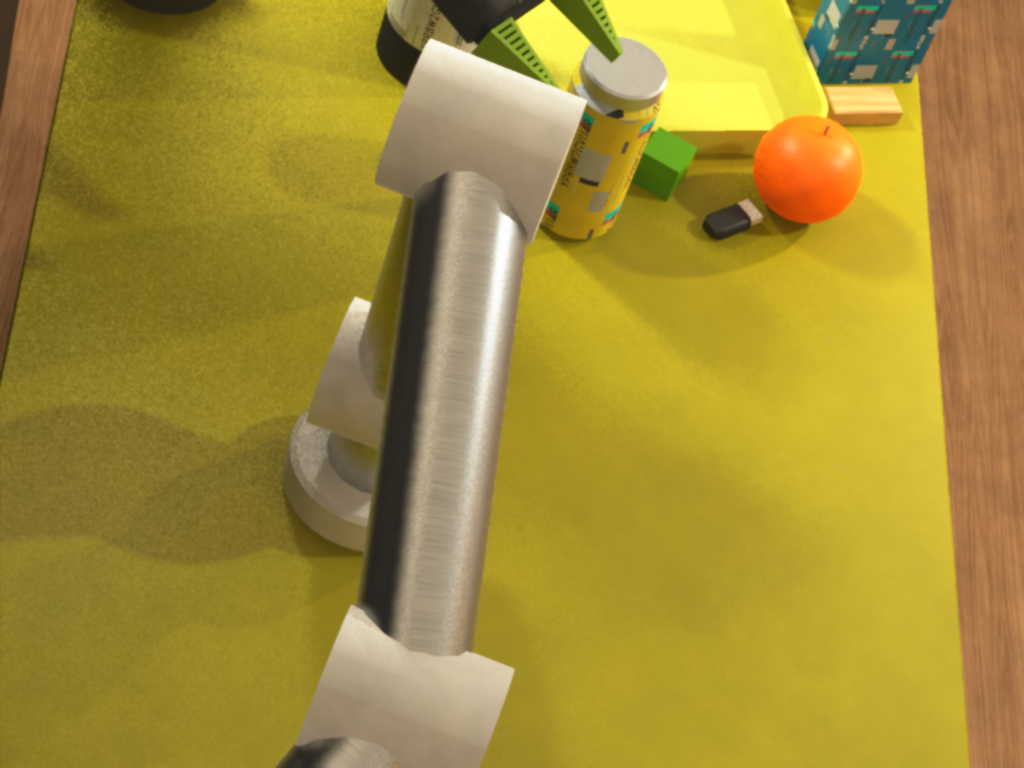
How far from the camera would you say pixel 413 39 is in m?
2.105

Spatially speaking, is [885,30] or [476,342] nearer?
[476,342]

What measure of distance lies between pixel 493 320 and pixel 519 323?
1.567 ft

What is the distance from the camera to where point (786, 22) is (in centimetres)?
225.9

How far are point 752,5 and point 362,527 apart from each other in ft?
2.216

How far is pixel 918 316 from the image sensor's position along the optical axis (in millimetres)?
2120

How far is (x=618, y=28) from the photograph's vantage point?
2.234 meters

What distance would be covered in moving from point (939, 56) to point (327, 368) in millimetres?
1825

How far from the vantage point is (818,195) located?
2.100m

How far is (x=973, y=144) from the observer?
3.349 meters

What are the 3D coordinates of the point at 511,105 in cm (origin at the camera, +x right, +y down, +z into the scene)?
(0.0, -15.2, 155.0)

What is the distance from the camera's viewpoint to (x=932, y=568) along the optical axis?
196.8 centimetres

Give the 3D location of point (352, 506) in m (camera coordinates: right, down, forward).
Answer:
(-0.103, 0.079, 1.833)

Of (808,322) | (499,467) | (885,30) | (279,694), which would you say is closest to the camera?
(279,694)

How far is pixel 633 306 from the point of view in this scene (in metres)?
2.054

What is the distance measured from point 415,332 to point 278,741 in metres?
0.340

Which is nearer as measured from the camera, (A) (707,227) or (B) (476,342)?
(B) (476,342)
